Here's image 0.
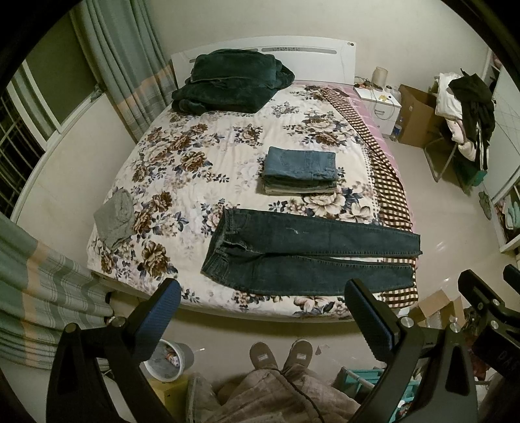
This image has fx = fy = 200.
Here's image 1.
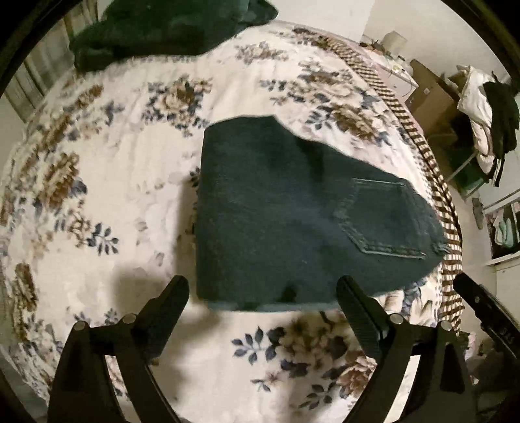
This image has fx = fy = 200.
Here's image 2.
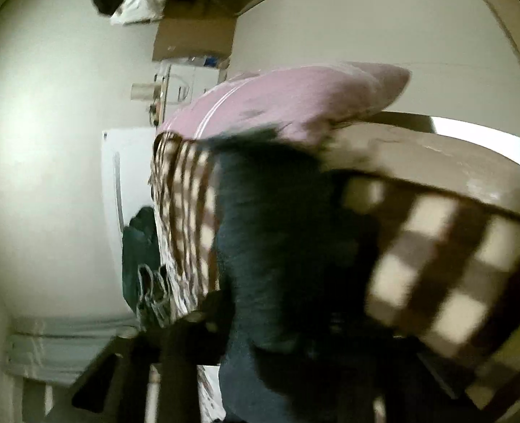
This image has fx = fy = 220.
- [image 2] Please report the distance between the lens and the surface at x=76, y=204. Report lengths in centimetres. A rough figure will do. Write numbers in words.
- one hundred seventy-eight centimetres
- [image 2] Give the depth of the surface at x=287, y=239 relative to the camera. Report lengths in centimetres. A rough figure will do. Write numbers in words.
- seven centimetres
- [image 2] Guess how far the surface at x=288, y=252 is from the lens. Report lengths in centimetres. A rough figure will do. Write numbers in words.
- seven centimetres
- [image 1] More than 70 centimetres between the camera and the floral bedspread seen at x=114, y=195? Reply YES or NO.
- NO
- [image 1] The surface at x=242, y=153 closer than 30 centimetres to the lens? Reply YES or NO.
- YES
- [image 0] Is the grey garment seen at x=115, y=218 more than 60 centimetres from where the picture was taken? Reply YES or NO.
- YES
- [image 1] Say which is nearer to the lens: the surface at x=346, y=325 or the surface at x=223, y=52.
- the surface at x=346, y=325
